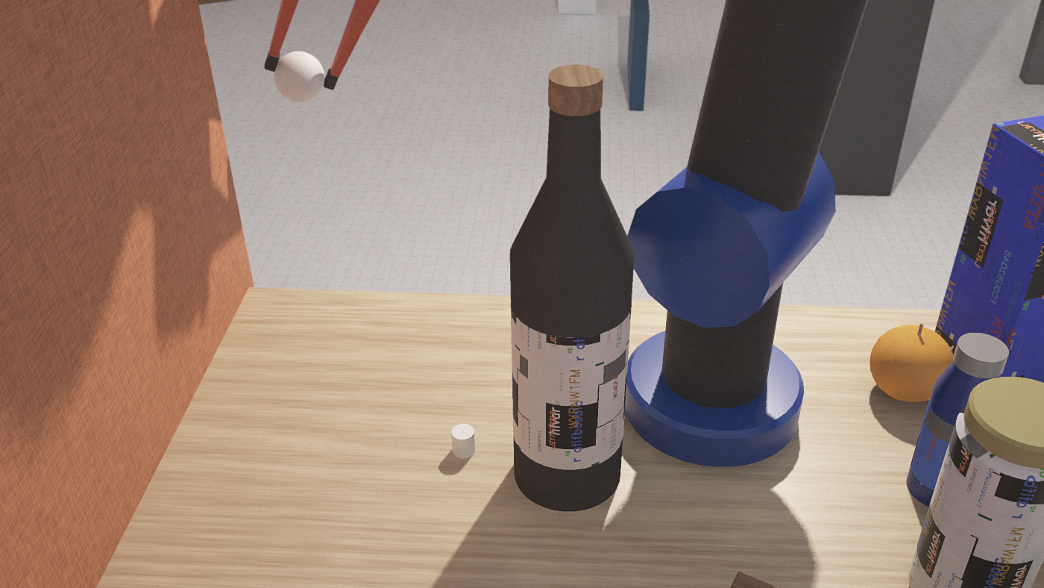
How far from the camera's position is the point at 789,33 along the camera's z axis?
0.560 m

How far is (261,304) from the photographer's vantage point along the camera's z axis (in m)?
0.900

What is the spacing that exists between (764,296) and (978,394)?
134mm

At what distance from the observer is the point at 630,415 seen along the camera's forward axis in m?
0.759

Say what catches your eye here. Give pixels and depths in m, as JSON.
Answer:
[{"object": "ball", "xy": [299, 77], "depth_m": 0.856}, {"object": "cap", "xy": [463, 441], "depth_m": 0.731}]

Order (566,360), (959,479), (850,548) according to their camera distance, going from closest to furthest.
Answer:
1. (959,479)
2. (566,360)
3. (850,548)

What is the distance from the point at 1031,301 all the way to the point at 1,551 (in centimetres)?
67.6

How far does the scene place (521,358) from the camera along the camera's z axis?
2.103ft

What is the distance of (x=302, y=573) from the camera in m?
0.656

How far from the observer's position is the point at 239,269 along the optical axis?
2.941ft

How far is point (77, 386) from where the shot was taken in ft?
2.023

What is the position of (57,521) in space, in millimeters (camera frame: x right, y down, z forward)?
(-273, 133, 597)

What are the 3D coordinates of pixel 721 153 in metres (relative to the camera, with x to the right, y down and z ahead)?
(0.121, -0.086, 0.620)

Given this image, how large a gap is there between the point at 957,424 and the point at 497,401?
0.344 metres

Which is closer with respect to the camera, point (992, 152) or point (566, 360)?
point (566, 360)

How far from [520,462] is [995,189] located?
15.33 inches

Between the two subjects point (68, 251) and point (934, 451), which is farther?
point (934, 451)

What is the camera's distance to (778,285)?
65.5 centimetres
